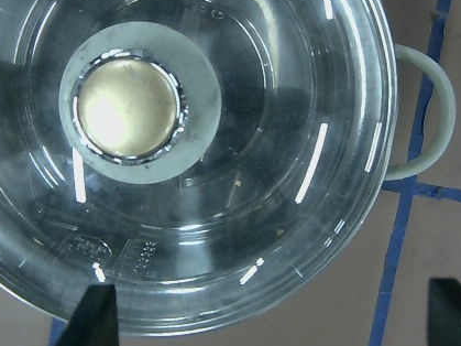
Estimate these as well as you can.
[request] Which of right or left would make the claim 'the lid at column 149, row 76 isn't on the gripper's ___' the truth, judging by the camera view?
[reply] right
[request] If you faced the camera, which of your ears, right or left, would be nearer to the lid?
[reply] right
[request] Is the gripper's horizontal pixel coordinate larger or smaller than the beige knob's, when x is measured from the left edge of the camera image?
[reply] larger
